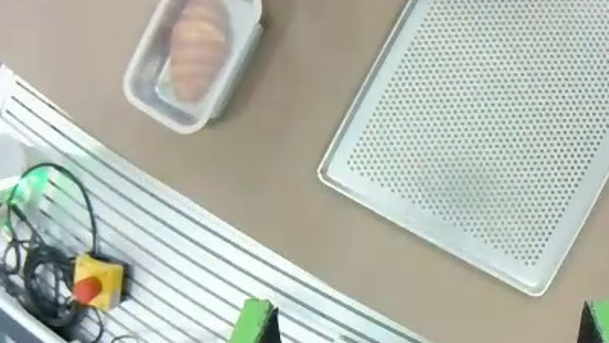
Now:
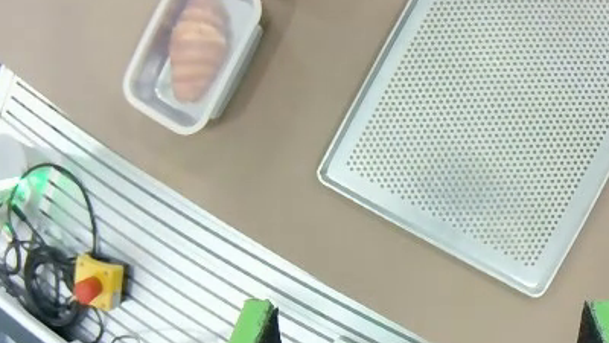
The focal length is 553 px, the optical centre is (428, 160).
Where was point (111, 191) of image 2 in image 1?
[111, 190]
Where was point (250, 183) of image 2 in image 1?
[250, 183]
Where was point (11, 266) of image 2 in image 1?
[10, 265]
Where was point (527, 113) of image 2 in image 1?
[527, 112]
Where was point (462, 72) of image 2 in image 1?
[462, 71]
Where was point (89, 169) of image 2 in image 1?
[88, 169]
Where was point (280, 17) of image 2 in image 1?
[281, 16]
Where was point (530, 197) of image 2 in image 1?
[530, 196]
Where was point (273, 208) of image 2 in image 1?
[273, 207]
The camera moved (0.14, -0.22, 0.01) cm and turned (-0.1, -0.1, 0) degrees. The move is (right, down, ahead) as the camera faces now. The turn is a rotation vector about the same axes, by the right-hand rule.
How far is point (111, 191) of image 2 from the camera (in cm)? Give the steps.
In image 1: (111, 190)
Lens distortion: too large to triangulate
Depth: about 81.9 cm
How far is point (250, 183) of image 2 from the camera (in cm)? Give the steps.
In image 1: (250, 183)
Lens distortion: too large to triangulate
Depth: about 66.4 cm
